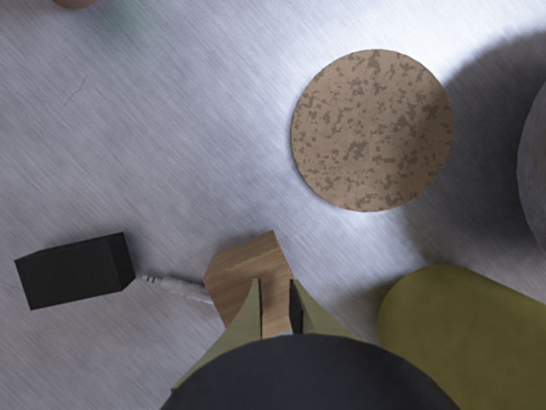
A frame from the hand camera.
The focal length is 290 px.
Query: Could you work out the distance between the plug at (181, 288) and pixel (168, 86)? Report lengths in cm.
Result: 12.2
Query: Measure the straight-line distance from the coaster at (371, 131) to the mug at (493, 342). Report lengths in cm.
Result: 11.5
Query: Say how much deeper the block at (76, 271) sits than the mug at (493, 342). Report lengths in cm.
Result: 3.2
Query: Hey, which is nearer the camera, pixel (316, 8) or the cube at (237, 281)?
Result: cube at (237, 281)
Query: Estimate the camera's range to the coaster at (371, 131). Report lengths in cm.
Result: 17.8
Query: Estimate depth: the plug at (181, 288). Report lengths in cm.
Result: 17.6
